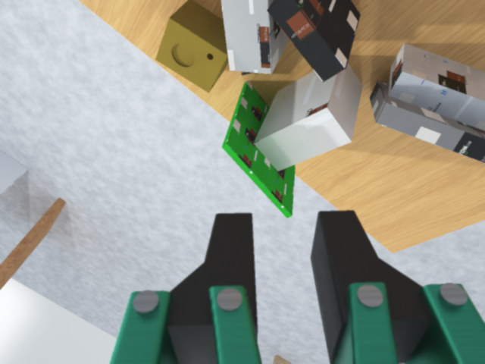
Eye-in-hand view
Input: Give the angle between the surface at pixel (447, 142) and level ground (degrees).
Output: Roughly 19°
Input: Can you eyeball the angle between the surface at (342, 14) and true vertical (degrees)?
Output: Roughly 0°
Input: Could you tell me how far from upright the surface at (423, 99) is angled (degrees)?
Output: Roughly 90°
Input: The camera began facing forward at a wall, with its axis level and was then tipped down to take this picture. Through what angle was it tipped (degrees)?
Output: Roughly 41°
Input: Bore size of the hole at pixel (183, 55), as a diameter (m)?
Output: Roughly 0.03 m
